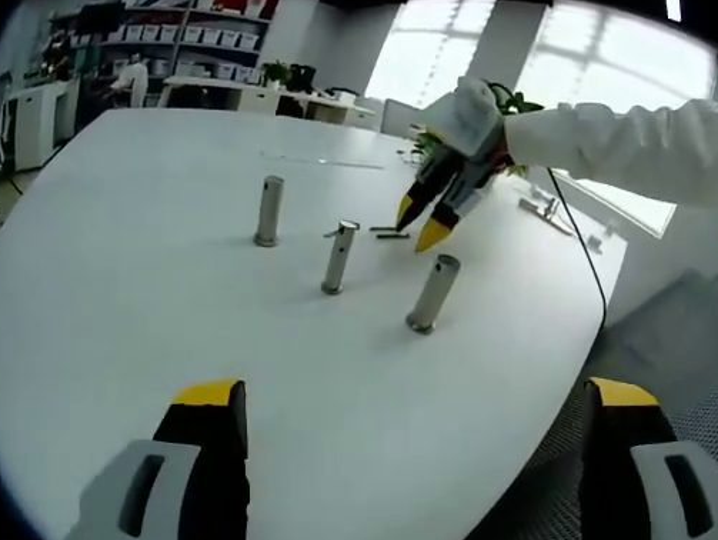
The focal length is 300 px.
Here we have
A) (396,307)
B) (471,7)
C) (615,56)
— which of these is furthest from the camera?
(471,7)

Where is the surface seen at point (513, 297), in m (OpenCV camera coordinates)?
(0.186, 0.036, 0.333)

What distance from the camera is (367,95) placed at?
12.610ft

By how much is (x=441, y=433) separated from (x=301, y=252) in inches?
8.21

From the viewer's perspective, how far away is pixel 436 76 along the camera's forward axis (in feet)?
9.518

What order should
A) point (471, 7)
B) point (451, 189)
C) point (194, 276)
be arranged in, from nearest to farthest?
point (194, 276) < point (451, 189) < point (471, 7)

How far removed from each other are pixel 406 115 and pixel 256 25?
4044 mm

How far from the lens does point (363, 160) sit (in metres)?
0.711

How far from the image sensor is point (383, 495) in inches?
4.88

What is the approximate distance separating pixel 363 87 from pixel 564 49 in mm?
2912

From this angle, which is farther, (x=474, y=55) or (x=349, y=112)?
(x=349, y=112)

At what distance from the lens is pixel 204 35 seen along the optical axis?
3117 mm

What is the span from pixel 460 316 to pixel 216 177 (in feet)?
1.223

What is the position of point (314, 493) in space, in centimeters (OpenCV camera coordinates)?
(-2.7, 10.9, 11.8)

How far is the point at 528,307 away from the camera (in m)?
0.323

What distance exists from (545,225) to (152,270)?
0.931m

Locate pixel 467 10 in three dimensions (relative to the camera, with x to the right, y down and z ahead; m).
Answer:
(1.108, -3.008, 2.362)

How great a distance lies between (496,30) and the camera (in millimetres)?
2109

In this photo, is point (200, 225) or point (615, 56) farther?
point (615, 56)

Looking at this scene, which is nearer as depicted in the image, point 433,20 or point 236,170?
point 236,170

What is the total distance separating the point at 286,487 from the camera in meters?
0.117

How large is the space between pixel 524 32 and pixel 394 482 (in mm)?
3323

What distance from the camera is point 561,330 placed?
0.297 metres
